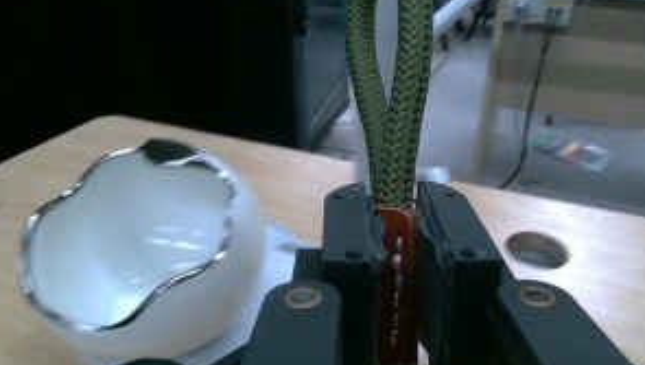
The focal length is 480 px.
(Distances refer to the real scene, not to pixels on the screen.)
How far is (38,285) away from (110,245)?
6.0 centimetres

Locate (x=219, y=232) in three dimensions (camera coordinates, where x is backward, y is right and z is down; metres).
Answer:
(-0.318, -0.067, 0.033)

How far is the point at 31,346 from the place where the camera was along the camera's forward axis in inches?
12.46

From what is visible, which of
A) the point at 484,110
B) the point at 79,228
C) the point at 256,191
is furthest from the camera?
the point at 484,110

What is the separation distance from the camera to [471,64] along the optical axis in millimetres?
3044

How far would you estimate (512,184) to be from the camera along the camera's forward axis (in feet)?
5.761

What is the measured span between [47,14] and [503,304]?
1346 mm

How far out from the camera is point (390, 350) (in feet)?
0.299

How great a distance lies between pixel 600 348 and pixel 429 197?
48 mm

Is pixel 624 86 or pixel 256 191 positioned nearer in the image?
pixel 256 191

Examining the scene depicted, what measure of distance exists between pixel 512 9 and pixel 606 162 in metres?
0.933

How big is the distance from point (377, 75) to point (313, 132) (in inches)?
75.87

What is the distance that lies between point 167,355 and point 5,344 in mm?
140

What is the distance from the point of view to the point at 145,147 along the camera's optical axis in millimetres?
285

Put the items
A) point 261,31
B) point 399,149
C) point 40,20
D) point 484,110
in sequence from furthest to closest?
point 484,110, point 261,31, point 40,20, point 399,149

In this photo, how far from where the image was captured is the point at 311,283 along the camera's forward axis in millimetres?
76

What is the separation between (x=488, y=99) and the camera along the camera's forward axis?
4.889 ft

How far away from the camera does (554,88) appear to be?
1.396 metres

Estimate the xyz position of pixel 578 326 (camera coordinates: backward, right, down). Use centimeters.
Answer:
(-6.3, 3.5, 2.0)

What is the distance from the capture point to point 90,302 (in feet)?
0.969

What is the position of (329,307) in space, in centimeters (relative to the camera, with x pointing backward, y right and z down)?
(-6.9, 0.1, 1.8)

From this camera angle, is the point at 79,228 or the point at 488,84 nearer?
the point at 79,228

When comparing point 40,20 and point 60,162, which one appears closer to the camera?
point 60,162
